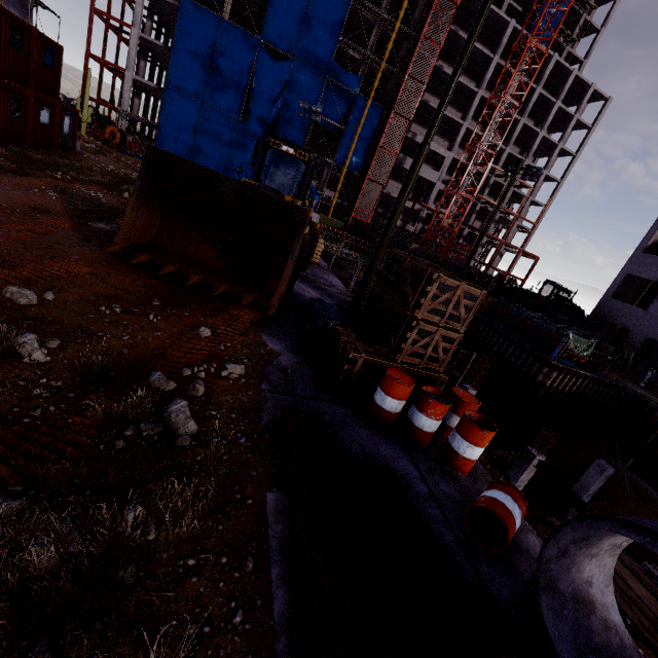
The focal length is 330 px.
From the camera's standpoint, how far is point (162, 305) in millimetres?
6715

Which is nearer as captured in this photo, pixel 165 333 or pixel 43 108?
pixel 165 333

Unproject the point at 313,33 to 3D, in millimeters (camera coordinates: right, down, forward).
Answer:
(-1759, -32625, 36312)

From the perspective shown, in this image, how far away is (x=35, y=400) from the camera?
12.2ft

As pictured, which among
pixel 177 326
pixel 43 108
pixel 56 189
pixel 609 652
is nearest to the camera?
pixel 609 652

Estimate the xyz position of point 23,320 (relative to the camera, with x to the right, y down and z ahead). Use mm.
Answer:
(-4427, -126, 4762)

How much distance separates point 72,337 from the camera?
190 inches

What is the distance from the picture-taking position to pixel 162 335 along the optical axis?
5.75 meters

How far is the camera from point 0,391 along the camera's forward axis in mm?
3598

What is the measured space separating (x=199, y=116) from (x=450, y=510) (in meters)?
45.2

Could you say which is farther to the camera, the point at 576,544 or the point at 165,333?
the point at 165,333

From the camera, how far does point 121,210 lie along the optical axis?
12.5 m

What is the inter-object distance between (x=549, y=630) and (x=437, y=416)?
2.71m

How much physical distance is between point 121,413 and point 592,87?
68.7m

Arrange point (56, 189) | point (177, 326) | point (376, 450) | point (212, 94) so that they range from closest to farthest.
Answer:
point (376, 450), point (177, 326), point (56, 189), point (212, 94)

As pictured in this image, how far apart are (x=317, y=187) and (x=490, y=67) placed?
27141 mm

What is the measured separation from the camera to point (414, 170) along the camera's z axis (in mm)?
10250

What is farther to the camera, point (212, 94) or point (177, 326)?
point (212, 94)

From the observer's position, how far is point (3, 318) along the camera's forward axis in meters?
4.62

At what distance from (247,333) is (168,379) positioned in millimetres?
2299

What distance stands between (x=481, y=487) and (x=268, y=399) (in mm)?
3689

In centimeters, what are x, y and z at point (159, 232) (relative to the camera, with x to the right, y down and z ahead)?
(-424, -241, 824)

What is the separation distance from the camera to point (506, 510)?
4121mm
